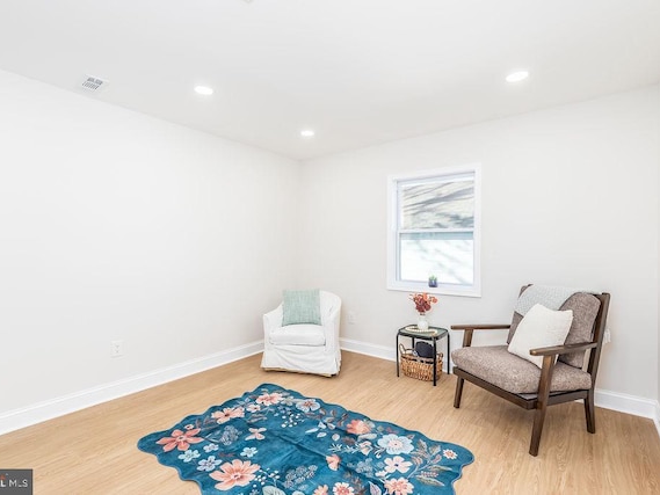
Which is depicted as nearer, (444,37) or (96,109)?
(444,37)

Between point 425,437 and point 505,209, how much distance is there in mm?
2147

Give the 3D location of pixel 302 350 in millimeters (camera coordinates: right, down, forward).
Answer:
(-282, 1033, 3577)

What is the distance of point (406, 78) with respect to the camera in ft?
8.51

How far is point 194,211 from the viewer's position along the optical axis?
367 cm

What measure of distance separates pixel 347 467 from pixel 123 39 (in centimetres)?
284

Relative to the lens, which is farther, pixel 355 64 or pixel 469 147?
pixel 469 147

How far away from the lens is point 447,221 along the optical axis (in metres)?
3.89

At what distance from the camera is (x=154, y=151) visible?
3339 mm

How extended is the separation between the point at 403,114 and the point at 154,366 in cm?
329

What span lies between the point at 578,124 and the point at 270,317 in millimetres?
3343

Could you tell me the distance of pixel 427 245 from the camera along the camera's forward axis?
4.04 m

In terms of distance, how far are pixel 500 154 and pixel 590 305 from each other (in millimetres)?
1550

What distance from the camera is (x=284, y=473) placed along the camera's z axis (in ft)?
6.66

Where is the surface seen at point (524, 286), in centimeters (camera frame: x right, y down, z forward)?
(167, 34, 310)

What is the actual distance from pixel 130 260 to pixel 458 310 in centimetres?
317

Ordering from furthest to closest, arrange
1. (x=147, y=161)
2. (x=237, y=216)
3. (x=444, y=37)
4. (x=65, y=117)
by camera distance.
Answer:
1. (x=237, y=216)
2. (x=147, y=161)
3. (x=65, y=117)
4. (x=444, y=37)

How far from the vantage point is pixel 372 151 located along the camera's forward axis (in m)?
4.27

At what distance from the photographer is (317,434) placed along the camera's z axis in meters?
2.44

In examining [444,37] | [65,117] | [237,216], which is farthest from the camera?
[237,216]

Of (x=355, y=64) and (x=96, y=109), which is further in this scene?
(x=96, y=109)

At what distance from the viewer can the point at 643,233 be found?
2774mm

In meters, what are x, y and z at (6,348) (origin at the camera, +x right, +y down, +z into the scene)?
(-2.27, 0.71, 2.47)
